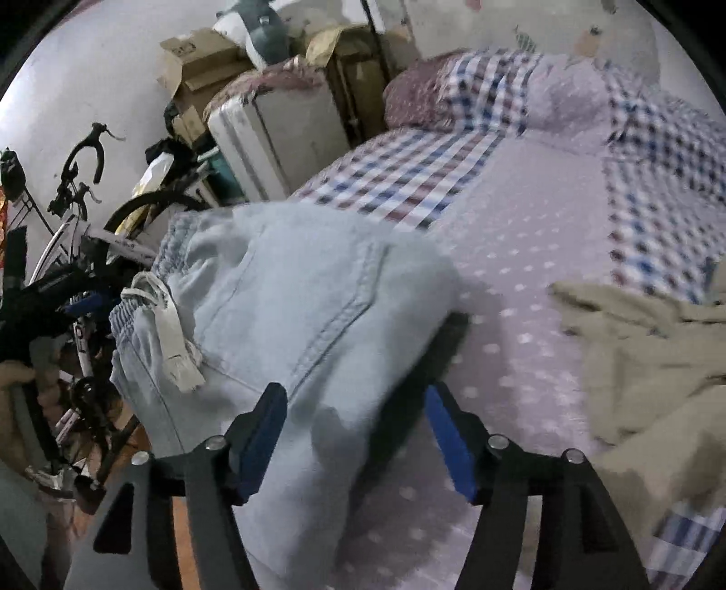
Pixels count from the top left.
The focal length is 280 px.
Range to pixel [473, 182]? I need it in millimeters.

around 379 millimeters

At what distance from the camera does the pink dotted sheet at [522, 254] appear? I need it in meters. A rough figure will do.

around 0.26 meters

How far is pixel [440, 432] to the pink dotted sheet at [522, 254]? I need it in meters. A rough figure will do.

around 0.25 meters

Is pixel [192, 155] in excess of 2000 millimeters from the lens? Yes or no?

no

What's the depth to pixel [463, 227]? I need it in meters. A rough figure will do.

around 0.31 meters

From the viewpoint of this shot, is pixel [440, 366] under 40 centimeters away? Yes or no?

yes

